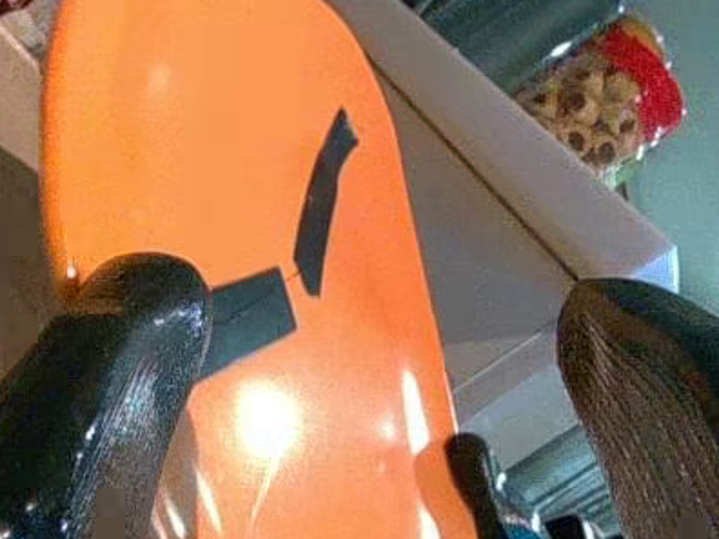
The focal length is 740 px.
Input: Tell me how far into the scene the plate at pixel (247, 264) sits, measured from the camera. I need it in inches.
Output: 7.1 in
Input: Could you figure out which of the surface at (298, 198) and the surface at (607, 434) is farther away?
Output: the surface at (298, 198)
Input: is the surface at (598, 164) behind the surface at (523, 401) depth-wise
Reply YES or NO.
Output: YES
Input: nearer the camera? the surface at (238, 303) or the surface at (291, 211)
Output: the surface at (238, 303)
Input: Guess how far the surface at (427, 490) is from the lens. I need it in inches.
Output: 10.7 in
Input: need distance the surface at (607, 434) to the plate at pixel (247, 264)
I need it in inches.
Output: 4.2 in
